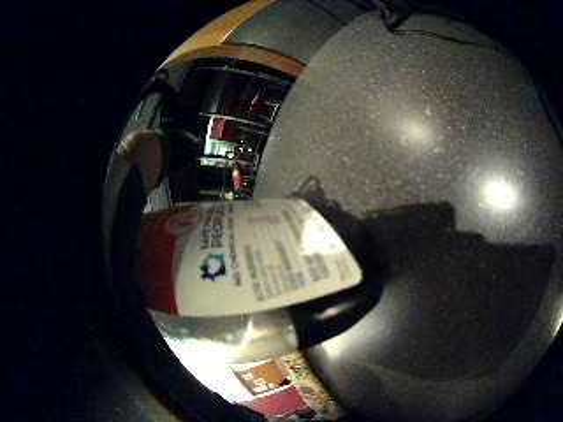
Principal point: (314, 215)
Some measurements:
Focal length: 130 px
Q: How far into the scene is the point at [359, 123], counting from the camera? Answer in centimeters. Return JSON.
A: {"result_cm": 8.6}
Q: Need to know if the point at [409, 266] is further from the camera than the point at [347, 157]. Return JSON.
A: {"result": false}
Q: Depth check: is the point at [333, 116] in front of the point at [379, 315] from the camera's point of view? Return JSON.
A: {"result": false}
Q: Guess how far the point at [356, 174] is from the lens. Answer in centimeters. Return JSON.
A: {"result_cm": 9.2}
